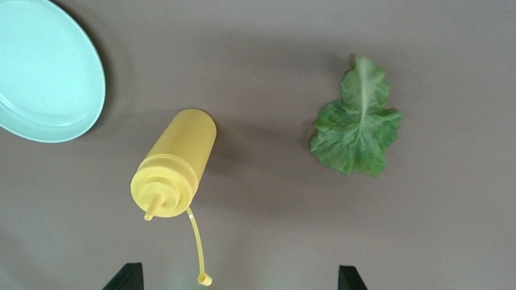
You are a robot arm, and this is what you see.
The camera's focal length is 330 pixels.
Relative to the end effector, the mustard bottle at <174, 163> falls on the left.
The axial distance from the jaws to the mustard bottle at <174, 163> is 16.7 centimetres.
